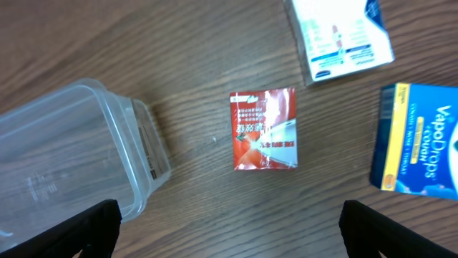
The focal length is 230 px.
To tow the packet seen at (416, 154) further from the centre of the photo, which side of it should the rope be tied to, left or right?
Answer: right
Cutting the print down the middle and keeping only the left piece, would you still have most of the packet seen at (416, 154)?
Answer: no
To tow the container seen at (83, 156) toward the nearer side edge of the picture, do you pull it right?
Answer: no
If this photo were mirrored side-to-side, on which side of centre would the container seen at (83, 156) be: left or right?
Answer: right
